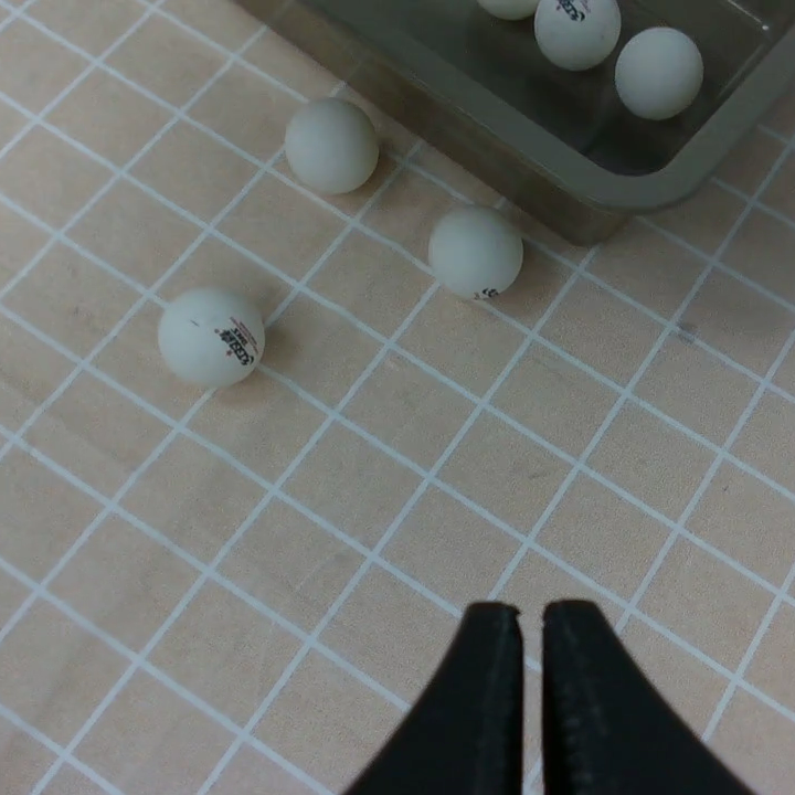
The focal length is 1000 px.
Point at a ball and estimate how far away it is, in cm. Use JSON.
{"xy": [212, 324], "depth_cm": 38.1}
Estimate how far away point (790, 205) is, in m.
0.470
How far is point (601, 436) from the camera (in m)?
0.419
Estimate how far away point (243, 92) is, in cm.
46.5
